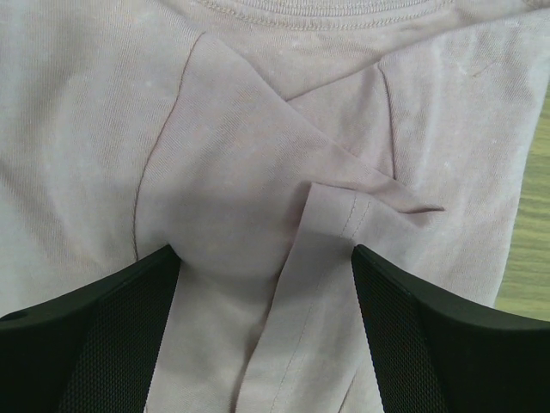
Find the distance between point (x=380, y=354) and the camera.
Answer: Roughly 11.2 cm from the viewpoint.
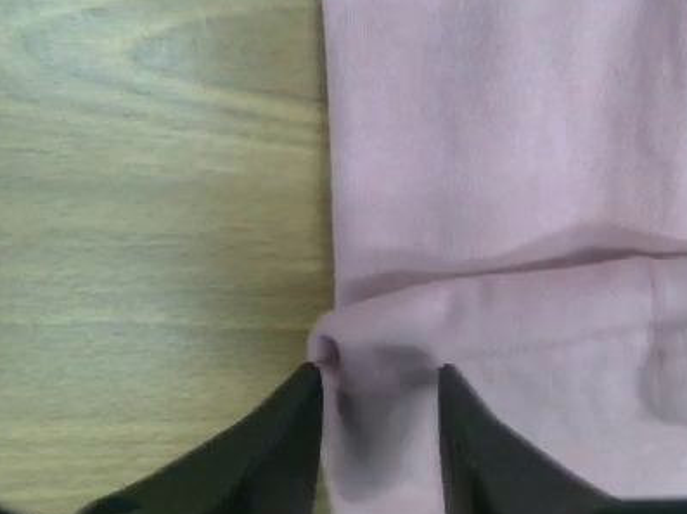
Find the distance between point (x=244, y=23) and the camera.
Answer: Roughly 15.7 cm from the viewpoint.
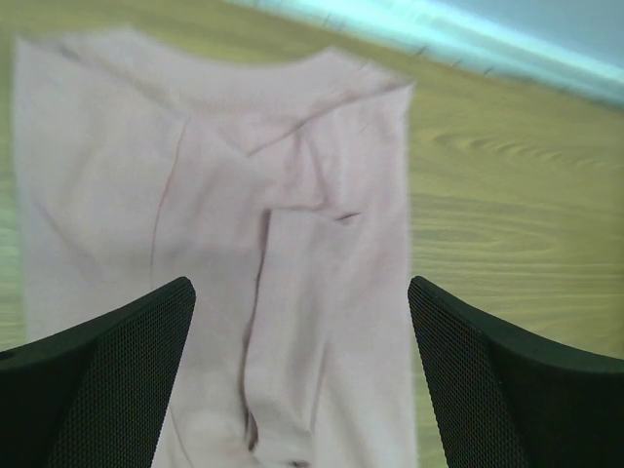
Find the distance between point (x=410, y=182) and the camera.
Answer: Roughly 29.4 cm from the viewpoint.
